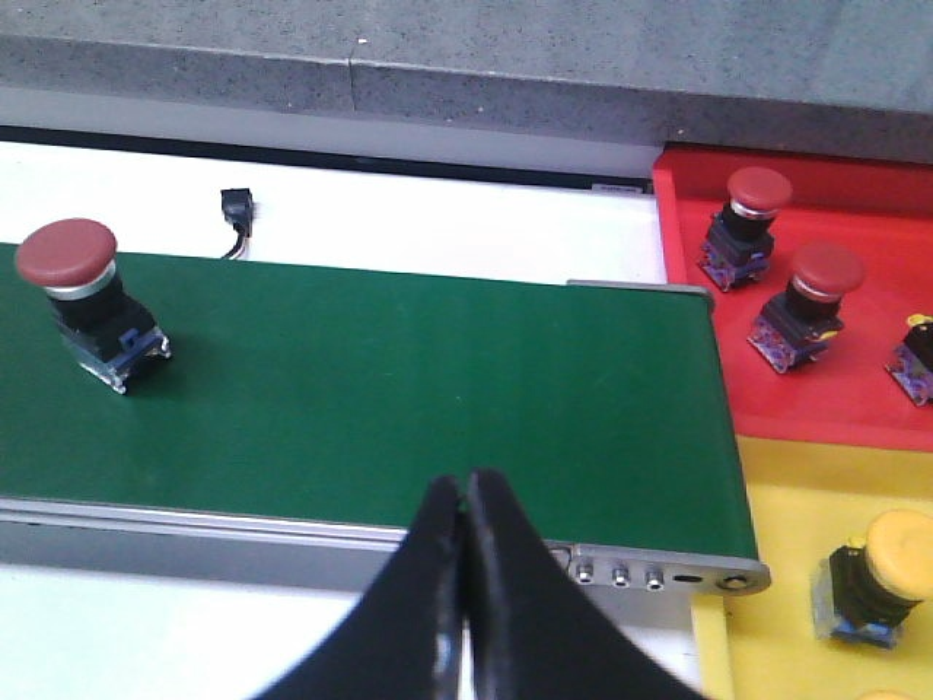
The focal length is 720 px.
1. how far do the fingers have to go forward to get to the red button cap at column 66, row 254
18.3 cm.
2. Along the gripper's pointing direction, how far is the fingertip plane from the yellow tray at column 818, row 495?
23.2 cm.
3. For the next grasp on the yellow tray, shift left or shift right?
Right.
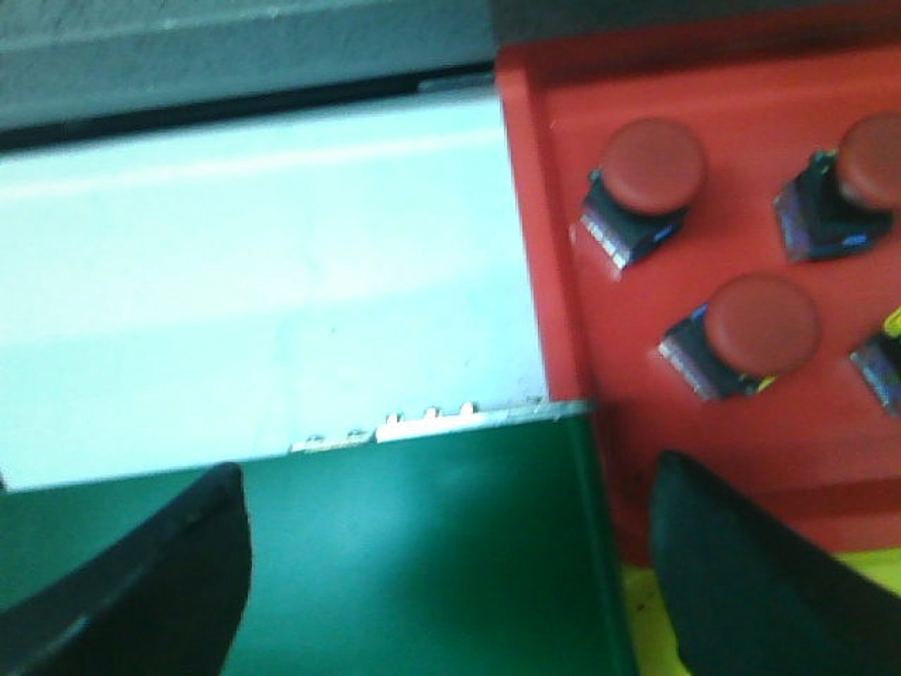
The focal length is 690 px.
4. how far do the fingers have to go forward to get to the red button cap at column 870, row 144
16.3 cm.
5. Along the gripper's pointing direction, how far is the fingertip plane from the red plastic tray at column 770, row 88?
25.8 cm.
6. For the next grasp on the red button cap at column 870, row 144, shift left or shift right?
Right.
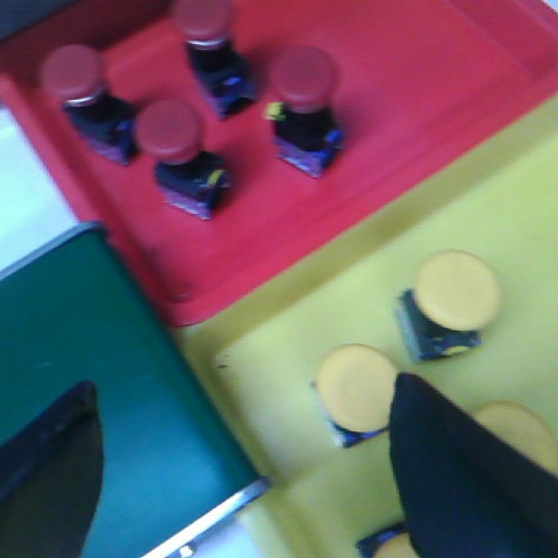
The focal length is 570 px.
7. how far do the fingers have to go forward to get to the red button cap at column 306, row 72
23.1 cm.
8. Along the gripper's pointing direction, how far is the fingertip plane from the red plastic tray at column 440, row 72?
32.2 cm.
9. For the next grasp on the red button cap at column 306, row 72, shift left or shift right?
Right.
